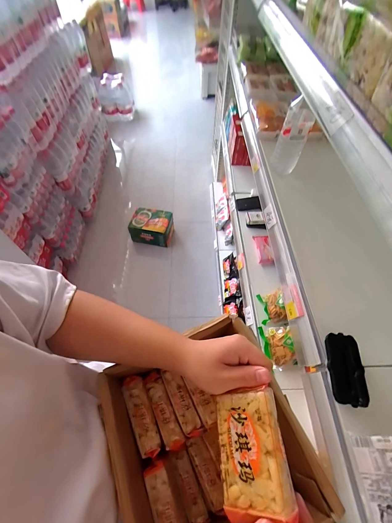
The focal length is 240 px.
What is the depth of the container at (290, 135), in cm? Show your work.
Edge pixels: (306, 102), (278, 174)
Physical size ≈ 20.5 cm
Size in pixels = √((306 - 278)² + (174 - 102)²) = 77 px
Distance from the camera = focal length × physical size / size in pixels = 240 × 20.5 / 77 = 63.9 cm
